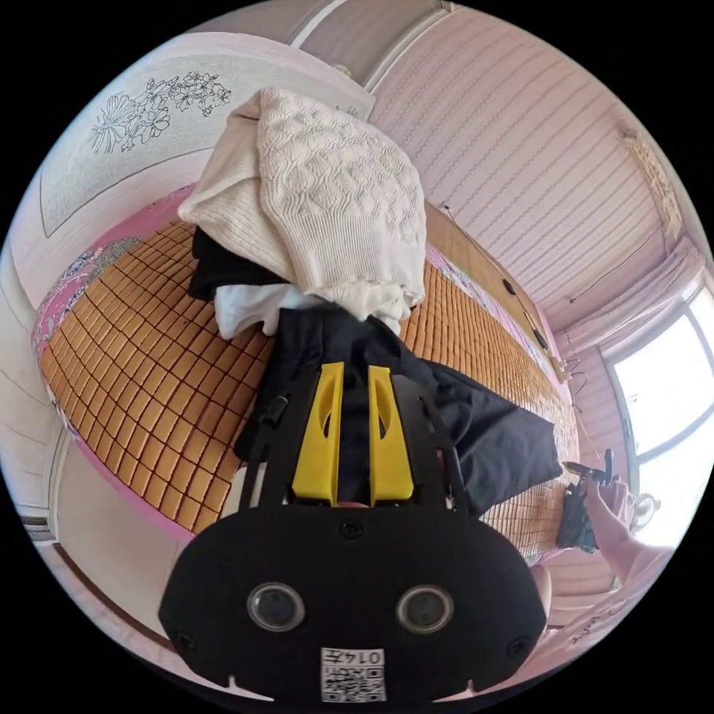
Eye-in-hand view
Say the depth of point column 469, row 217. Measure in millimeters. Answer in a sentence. The camera is 1307 millimeters from point column 469, row 217.
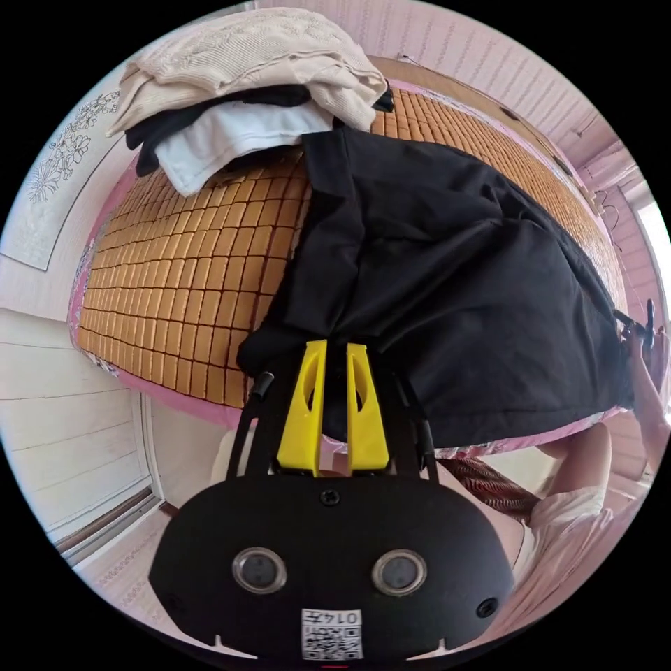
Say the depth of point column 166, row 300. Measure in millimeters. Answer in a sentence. The camera is 191 millimeters from point column 166, row 300.
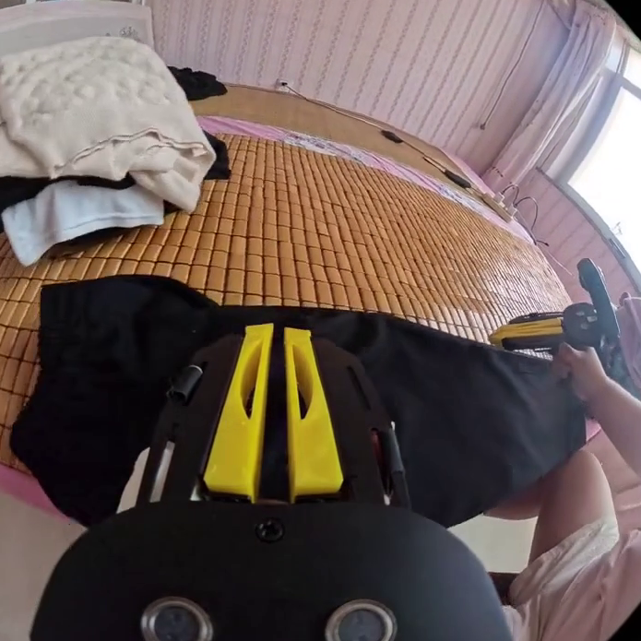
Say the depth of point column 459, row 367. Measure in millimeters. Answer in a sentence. The camera is 381 millimeters from point column 459, row 367.
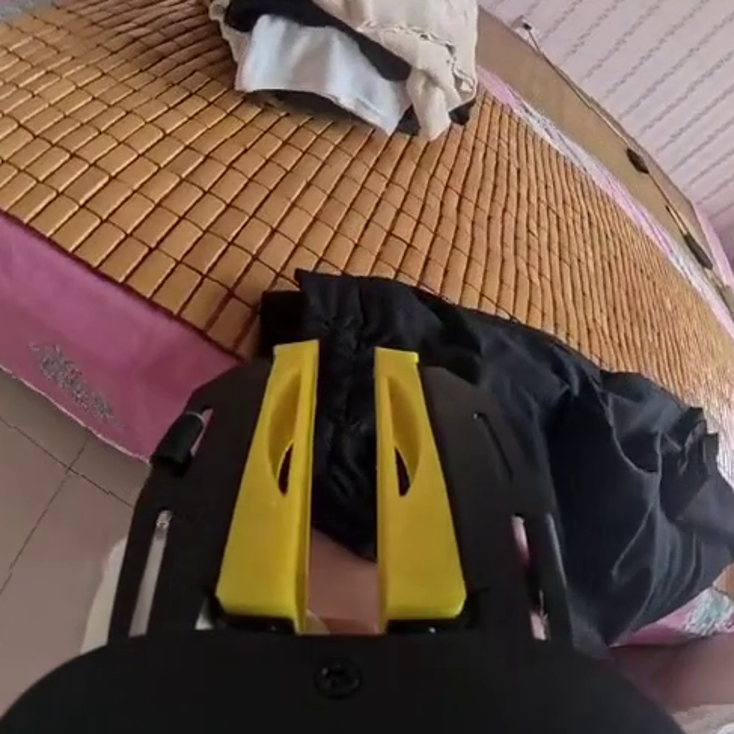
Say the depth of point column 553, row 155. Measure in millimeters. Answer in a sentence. The camera is 848 millimeters from point column 553, row 155.
